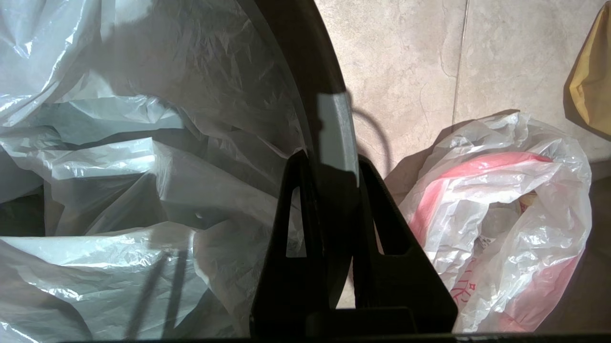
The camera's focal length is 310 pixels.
Question: Depth estimate for the point at (470, 226), please. Give it in mm. No need to be exact. Just the number.
Answer: 372

Question: Figure out whether the point at (507, 288) or the point at (441, 252) is nearer the camera.
Answer: point at (507, 288)

Question: Estimate depth: the point at (350, 70). Give it in mm. No need to be exact. Just the number.
Answer: 362

Question: distance from camera to the point at (337, 28) (mm)? No need to be exact. Just the number.
Answer: 340

Question: Please compute the straight-line distance between the point at (441, 252) and the point at (523, 76). Give it in mm. No need to be exact. Just the number.
Answer: 255

Question: Estimate the true distance between the point at (470, 226) and the point at (540, 191). Give it in mm. No need to be exact. Just the number.
Answer: 86

Question: How much distance separates the camera from the point at (540, 191) (mm)? No need to be exact. Just the number.
Answer: 350

Question: what is distance of the point at (523, 76) to the camera
Give it in mm. No need to be exact. Just the number.
Answer: 399

